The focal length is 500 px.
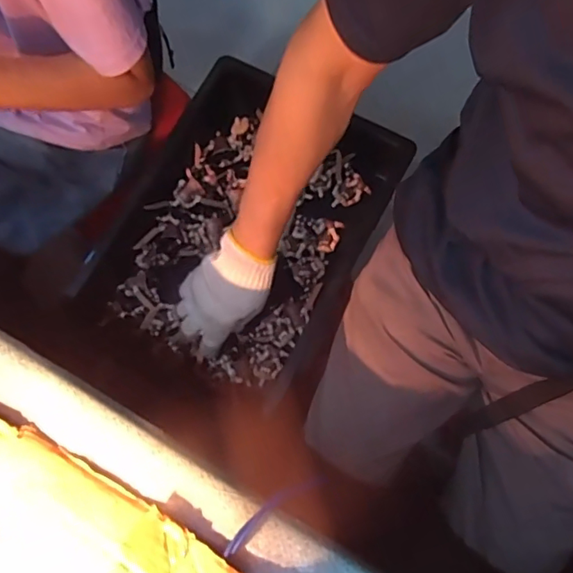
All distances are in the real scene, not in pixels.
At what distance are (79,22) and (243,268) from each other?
27.8 cm

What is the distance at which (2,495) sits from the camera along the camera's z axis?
37.0 centimetres

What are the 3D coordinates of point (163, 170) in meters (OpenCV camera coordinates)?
(-0.182, -0.171, 0.770)

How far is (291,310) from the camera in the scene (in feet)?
2.312

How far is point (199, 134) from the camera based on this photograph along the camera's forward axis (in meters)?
0.773

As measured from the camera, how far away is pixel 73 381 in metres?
0.406

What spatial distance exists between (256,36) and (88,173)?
2.836ft

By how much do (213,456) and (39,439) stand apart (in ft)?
0.904

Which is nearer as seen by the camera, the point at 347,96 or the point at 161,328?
the point at 347,96

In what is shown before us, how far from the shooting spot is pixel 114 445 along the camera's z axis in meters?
0.385

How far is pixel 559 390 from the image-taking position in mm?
463

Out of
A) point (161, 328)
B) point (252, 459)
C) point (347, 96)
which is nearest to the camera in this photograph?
point (347, 96)

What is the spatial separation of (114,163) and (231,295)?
0.990 feet

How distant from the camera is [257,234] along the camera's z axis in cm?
55.2

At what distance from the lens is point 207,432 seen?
64.1 centimetres

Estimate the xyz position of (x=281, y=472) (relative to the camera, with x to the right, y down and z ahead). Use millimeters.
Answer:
(-7, 236, 620)

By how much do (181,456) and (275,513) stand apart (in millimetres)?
86

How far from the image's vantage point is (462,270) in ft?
1.500

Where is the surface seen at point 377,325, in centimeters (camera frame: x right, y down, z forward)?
(9.9, 4.3, 54.0)

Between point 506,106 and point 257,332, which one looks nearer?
point 506,106

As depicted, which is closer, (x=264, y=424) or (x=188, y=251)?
(x=264, y=424)

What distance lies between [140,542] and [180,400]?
305 millimetres

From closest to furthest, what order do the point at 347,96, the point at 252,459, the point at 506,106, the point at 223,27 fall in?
1. the point at 506,106
2. the point at 347,96
3. the point at 252,459
4. the point at 223,27
